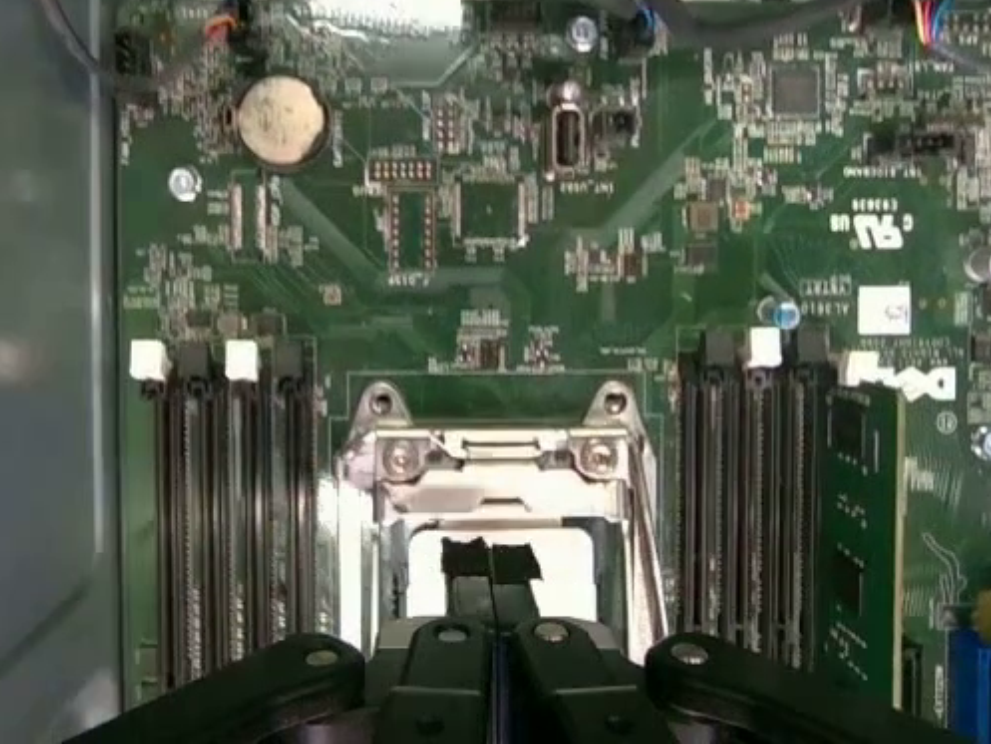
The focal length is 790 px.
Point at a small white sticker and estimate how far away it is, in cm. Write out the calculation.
Pixel: (880, 304)
Opposite edges: (858, 311), (910, 311)
Apparent size = 910 − 858 = 52 px
Physical size ≈ 1.3 cm
Distance from the camera = focal length × physical size / apparent size = 790 × 1.3 / 52 = 19.8 cm
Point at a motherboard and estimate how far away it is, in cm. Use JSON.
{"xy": [712, 326], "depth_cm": 19.7}
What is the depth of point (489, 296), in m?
0.19
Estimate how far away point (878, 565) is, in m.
0.17
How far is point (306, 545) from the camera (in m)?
0.19
